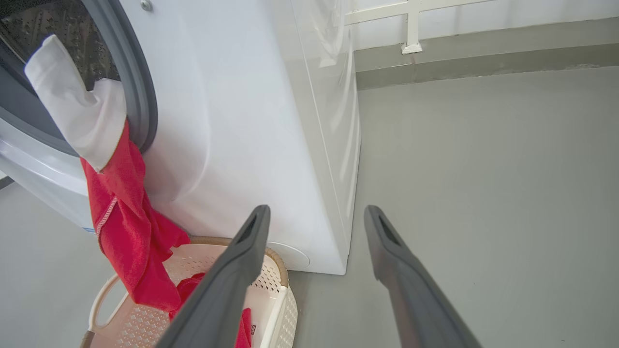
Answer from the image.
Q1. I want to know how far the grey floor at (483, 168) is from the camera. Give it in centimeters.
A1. 52.4 centimeters

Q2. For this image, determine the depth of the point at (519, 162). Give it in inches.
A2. 20.2 inches

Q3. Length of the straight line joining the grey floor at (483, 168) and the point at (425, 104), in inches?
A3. 12.7 inches

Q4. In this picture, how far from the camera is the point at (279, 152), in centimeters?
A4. 23.3 centimeters

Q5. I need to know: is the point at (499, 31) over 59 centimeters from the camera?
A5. yes

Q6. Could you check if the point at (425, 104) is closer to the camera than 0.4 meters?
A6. no

